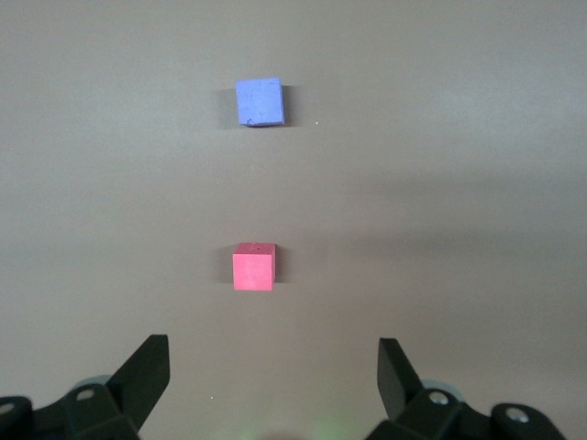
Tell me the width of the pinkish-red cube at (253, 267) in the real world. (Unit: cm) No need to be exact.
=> 6
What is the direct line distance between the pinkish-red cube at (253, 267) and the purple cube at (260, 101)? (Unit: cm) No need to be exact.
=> 24
